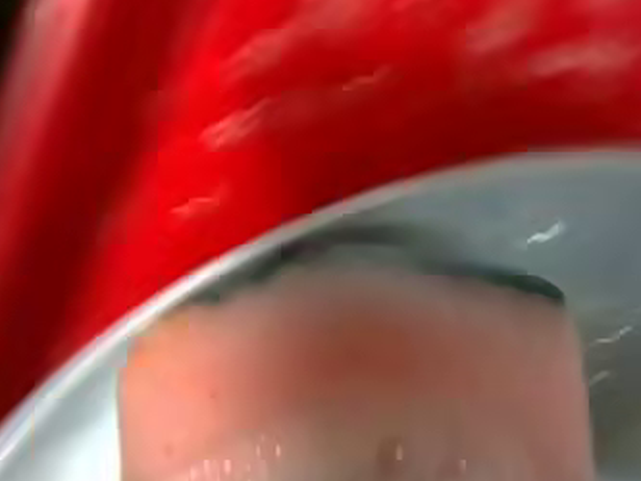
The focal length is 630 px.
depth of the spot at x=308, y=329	8.1 cm.
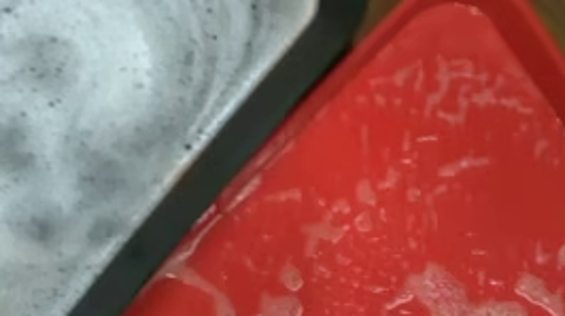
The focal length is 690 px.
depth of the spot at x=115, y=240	29.7 cm.
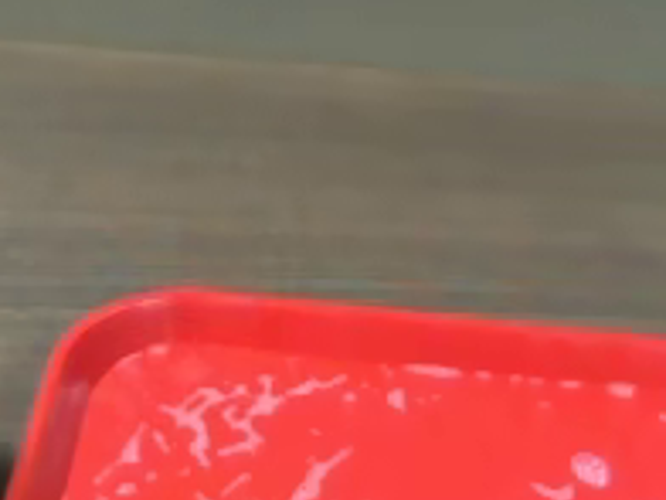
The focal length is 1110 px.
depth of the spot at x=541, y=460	36.3 cm.
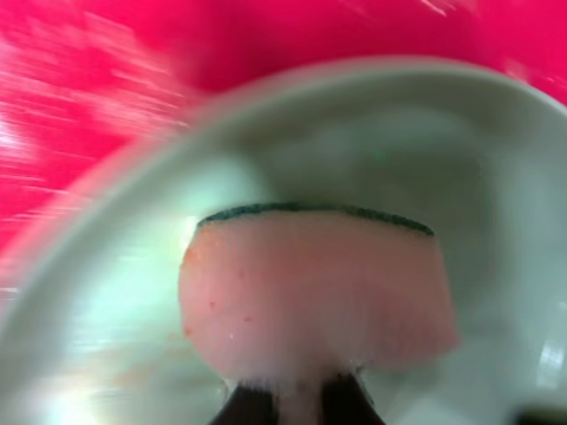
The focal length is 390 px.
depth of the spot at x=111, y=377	9.5 cm.
